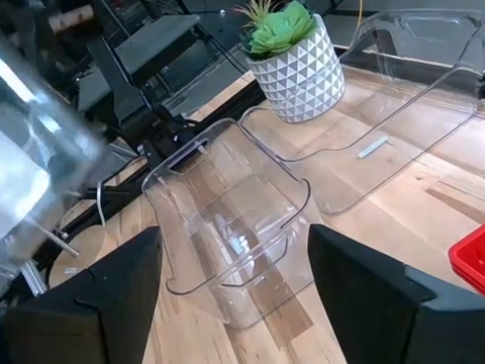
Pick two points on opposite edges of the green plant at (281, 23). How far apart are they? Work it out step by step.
Actual size ≈ 10.2 cm
Endpoints: (248, 32), (312, 16)
Apparent size = √((312 - 248)² + (32 - 16)²) = 66 px
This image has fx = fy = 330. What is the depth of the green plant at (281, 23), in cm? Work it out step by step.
Depth = focal length × actual size / apparent size = 330 × 10.2 / 66 = 51.0 cm
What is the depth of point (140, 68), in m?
1.021
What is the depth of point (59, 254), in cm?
69.5
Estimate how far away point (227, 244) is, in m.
0.477
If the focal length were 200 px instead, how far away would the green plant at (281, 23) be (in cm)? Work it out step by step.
Depth = focal length × actual size / apparent size = 200 × 10.2 / 66 = 30.9 cm
